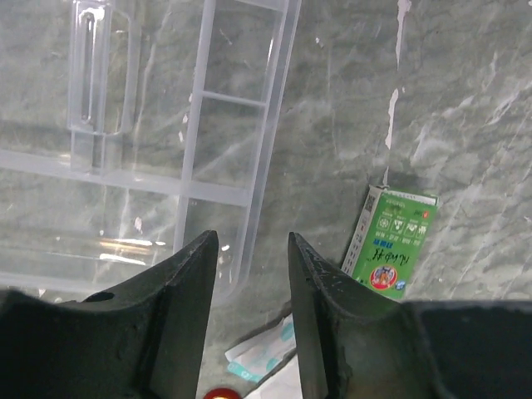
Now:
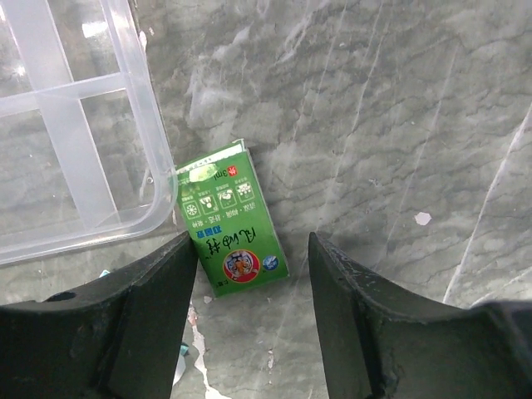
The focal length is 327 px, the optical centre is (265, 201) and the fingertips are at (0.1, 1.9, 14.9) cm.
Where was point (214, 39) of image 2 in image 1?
[446, 102]
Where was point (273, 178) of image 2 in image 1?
[459, 209]
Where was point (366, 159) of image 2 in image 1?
[526, 201]
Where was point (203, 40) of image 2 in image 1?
[438, 101]
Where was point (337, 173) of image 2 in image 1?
[504, 210]
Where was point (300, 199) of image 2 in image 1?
[474, 227]
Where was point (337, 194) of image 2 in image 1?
[500, 225]
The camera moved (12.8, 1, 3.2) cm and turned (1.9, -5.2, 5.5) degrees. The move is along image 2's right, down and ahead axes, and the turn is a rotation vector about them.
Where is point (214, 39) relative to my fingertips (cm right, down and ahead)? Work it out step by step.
In image 1: (446, 102)
Lens distortion: small
Without the rotation = (446, 102) rotated by (-1.9, 5.2, -5.5) degrees = (474, 90)
Shift in x = 474 - 214 = 260 px
Pixels from centre = 474 - 265 = 209 px
Depth = (focal length · move right - pixels from centre · move ahead) / shift = (327 · 12.8 - 209 · 3.2) / 260 = (4185.6 - 668.8) / 260 = 3516.8 / 260 = 13.5 cm
Right of the camera = (x - centre x) · depth / focal length = (214 - 265) · 13.5 / 327 = -2.1 cm
Down from the camera = (y - centre y) · depth / focal length = (39 - 201) · 13.5 / 327 = -6.7 cm
From the fingertips = (right, down, depth) - fingertips = (-2.1, -6.7, 13.5) - (0.1, 1.9, 14.9) = (-2.2, -8.6, -1.4) cm
Is that point where the fingertips would close? no
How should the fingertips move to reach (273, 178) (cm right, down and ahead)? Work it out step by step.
In image 1: (459, 209)
Lens distortion: small
Without the rotation = (459, 209) rotated by (-1.9, 5.2, -5.5) degrees = (502, 199)
Shift in x = 502 - 273 = 229 px
Pixels from centre = 502 - 265 = 237 px
Depth = (focal length · move right - pixels from centre · move ahead) / shift = (327 · 12.8 - 237 · 3.2) / 229 = (4185.6 - 758.4) / 229 = 3427.2 / 229 = 15.0 cm
Right of the camera = (x - centre x) · depth / focal length = (273 - 265) · 15.0 / 327 = 0.4 cm
Down from the camera = (y - centre y) · depth / focal length = (178 - 201) · 15.0 / 327 = -1.1 cm
From the fingertips = (right, down, depth) - fingertips = (0.4, -1.1, 15.0) - (0.1, 1.9, 14.9) = (0.3, -3.0, 0.1) cm
Is that point where the fingertips would close? no
